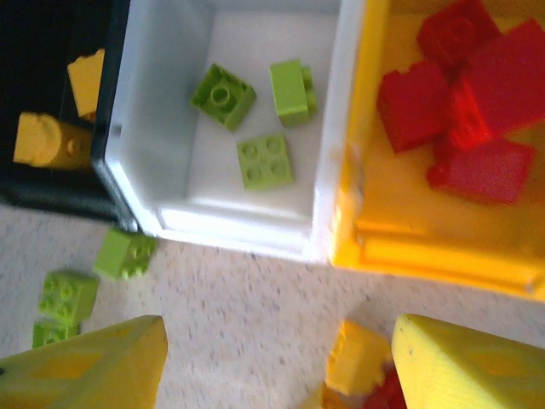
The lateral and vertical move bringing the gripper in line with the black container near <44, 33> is 17 cm to the left and 8 cm up.
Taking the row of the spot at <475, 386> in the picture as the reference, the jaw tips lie above it.
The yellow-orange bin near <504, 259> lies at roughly 17 cm from the camera.
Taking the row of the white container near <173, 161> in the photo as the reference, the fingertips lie below it.
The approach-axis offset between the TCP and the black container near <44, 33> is 21 cm.
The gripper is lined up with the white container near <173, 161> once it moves 7 cm to the left and 0 cm up.
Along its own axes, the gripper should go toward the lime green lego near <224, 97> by 4 cm to the left and 4 cm up.
